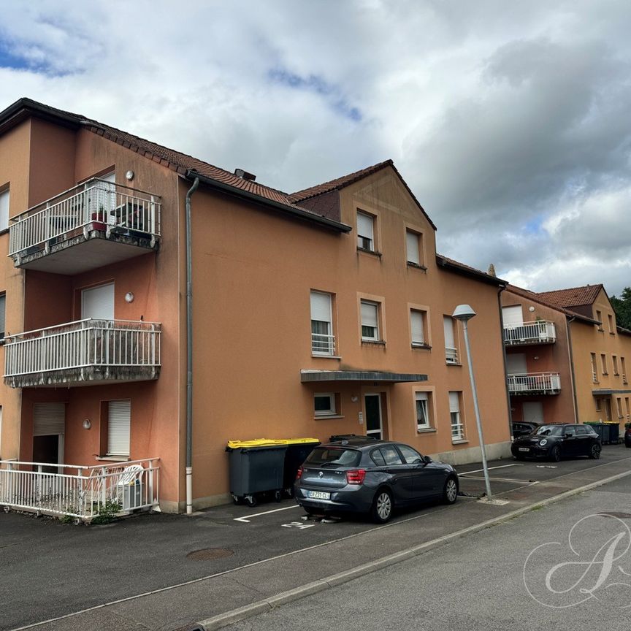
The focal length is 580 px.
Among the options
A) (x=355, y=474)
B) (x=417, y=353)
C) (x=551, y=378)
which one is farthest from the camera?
(x=551, y=378)

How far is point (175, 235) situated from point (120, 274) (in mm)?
2237

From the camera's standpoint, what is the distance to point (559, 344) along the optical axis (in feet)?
106

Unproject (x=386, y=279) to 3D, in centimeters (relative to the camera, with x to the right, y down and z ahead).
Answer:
(222, -112, 1809)

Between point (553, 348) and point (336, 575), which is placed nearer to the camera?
point (336, 575)

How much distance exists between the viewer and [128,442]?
510 inches

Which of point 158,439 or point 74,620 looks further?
point 158,439

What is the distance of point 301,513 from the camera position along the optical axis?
1082 cm

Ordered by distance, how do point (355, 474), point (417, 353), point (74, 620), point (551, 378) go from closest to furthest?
point (74, 620)
point (355, 474)
point (417, 353)
point (551, 378)

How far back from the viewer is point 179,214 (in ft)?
40.1

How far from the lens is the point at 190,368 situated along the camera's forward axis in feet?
38.7

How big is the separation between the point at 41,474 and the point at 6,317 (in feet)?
16.3

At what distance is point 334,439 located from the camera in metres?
13.0

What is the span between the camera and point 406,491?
10.4 metres

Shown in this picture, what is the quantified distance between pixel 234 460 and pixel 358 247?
7868mm

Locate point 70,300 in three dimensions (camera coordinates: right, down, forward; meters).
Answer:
(-6.26, -0.38, 14.86)

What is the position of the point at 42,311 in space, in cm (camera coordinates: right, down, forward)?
(-672, -10, 1433)

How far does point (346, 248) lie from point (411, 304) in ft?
11.4

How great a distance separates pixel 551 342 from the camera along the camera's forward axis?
105 feet

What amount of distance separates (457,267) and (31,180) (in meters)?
13.9

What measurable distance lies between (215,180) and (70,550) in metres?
7.80

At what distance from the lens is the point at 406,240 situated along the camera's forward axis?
1938 centimetres

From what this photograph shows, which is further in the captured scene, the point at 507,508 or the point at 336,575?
the point at 507,508
